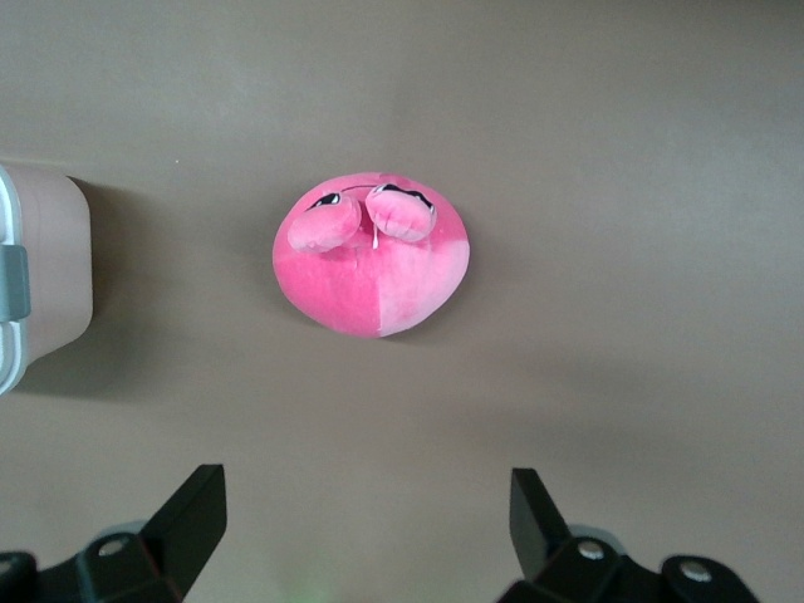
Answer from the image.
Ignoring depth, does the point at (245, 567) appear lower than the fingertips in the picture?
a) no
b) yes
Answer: b
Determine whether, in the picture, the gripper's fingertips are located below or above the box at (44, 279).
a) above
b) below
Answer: b
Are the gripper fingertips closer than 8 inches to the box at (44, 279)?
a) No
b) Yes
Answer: a
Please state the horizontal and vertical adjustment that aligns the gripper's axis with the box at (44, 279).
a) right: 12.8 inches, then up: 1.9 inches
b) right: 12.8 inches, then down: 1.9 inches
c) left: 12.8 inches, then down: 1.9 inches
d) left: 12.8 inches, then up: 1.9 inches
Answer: d
